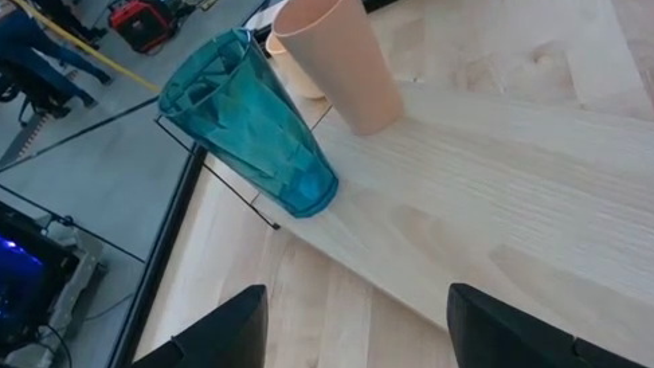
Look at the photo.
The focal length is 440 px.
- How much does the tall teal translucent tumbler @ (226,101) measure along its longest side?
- around 157 mm
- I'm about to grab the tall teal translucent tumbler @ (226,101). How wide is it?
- around 74 mm
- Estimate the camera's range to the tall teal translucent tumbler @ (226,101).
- around 298 mm
